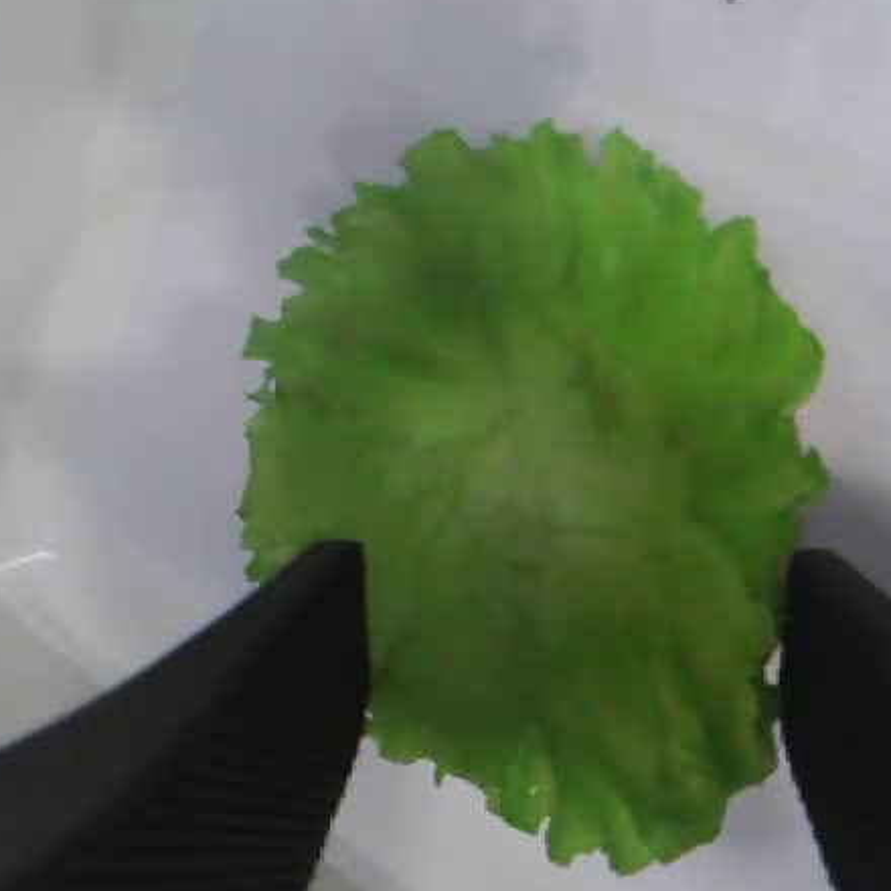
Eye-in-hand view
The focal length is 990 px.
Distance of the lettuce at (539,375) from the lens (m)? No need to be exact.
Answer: It's about 0.15 m away.
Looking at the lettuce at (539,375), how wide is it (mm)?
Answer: About 93 mm across.
